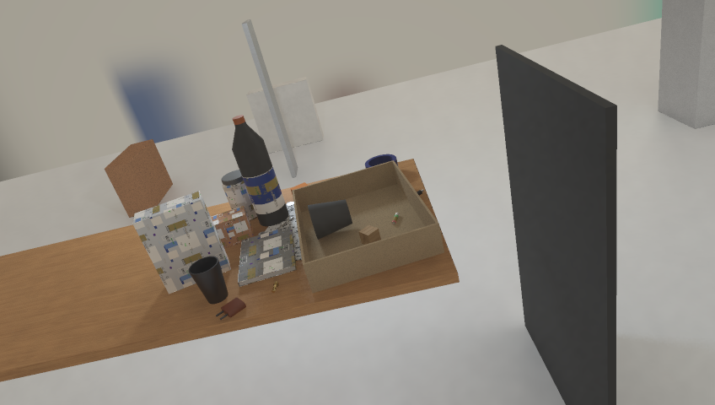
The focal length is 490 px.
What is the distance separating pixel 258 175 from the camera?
131.4 cm

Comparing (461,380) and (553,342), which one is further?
(461,380)

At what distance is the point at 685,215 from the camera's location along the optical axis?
89.93 inches

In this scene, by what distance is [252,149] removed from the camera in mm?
1284

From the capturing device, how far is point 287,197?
1539 millimetres

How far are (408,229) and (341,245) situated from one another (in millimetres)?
166

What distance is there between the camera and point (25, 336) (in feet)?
3.877

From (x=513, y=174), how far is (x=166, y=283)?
1069 millimetres

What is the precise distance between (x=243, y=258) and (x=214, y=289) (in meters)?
0.151

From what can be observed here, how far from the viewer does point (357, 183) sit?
55.13 inches

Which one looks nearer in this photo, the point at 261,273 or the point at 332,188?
the point at 261,273

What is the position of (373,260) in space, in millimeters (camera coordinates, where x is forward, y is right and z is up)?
(1048, 33, -123)

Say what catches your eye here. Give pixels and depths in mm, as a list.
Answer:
- cup (329,217): 1200 mm
- book (266,256): 1214 mm
- box (180,239): 1155 mm

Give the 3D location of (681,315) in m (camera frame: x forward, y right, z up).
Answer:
(1.786, 1.180, -0.410)

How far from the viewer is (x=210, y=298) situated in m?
1.103

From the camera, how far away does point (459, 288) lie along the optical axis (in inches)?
87.00

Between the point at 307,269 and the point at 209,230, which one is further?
the point at 209,230

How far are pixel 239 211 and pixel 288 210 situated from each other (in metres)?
0.159
